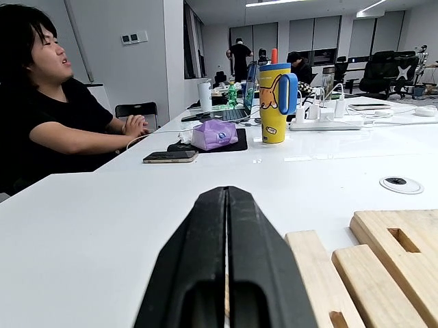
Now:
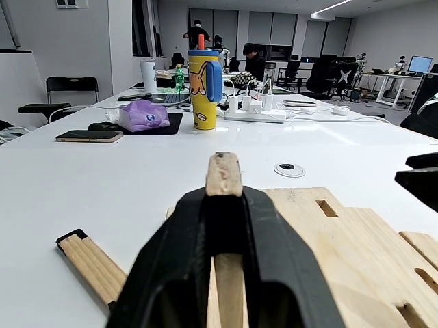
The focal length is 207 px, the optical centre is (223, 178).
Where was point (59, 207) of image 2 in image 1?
[171, 228]
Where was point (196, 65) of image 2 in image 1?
[269, 80]
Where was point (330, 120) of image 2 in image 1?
[417, 123]
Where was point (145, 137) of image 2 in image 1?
[218, 155]
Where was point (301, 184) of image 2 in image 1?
[424, 201]
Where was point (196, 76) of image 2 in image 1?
[268, 90]
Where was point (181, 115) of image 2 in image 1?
[243, 130]
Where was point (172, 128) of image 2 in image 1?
[240, 144]
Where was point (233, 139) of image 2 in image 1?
[311, 151]
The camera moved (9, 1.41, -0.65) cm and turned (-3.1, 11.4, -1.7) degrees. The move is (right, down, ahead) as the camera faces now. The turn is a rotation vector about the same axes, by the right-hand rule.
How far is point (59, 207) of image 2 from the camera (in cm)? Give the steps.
Match in image 1: (171, 228)
Lens distortion: small
Without the rotation = (171, 228) rotated by (3.1, -11.4, 1.7) degrees = (124, 217)
Parallax in x = 124 - 59 = 65 px
Pixels from centre = 124 - 223 = -99 px
Depth = (focal length × move right - pixels from centre × move ahead) / parallax = (207 × 9 - (-99) × (-0.65)) / 65 = (1863 - 64.35) / 65 = 1798.65 / 65 = 27.7 cm
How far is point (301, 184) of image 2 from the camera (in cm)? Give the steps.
Match in image 1: (424, 201)
Lens distortion: small
Without the rotation = (424, 201) rotated by (3.1, -11.4, 1.7) degrees = (355, 192)
Parallax in x = 355 - 301 = 54 px
Pixels from centre = 355 - 223 = 132 px
Depth = (focal length × move right - pixels from centre × move ahead) / parallax = (207 × 9 - 132 × (-0.65)) / 54 = (1863 - (-85.8)) / 54 = 1948.8 / 54 = 36.1 cm
